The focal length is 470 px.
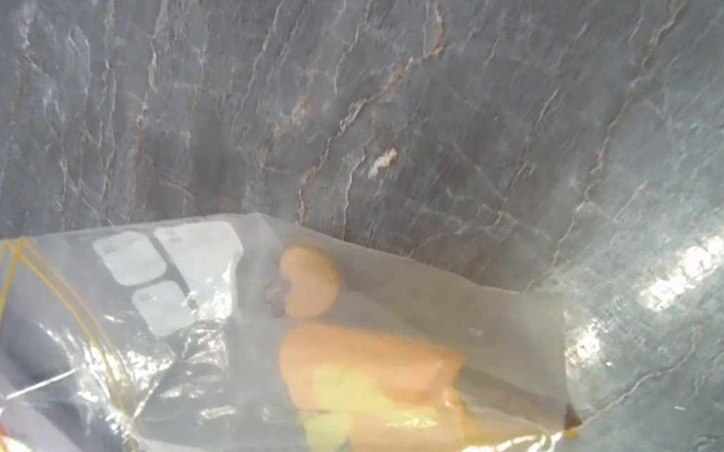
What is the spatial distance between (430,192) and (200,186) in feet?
0.320

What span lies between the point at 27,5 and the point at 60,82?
2.9cm

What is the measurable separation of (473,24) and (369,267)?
8.6 cm

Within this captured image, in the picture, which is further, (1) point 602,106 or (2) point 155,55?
(2) point 155,55

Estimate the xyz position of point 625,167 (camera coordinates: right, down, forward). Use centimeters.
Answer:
(8.4, -1.7, 15.2)

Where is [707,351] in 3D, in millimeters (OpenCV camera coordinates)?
(118, 40, 157)

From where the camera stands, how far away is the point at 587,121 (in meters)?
0.153

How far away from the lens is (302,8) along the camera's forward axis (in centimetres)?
17.3

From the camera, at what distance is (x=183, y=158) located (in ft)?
0.666

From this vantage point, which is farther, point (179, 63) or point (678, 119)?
point (179, 63)

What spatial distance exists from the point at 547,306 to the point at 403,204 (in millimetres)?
63

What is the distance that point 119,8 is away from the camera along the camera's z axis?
7.66 inches

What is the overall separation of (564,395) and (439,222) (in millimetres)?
78

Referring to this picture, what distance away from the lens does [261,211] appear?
197 mm

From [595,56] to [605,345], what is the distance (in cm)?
9.1

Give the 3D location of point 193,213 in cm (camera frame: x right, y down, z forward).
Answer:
(-7.2, -0.4, 20.8)

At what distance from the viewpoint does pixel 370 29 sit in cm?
16.7

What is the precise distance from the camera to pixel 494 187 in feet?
0.545

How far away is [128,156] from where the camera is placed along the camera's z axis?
21.1 centimetres

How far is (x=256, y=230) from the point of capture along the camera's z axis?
19.5cm

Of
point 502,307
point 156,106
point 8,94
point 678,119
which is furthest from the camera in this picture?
point 8,94

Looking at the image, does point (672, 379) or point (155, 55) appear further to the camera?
point (155, 55)

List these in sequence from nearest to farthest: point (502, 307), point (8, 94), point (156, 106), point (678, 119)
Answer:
1. point (678, 119)
2. point (502, 307)
3. point (156, 106)
4. point (8, 94)
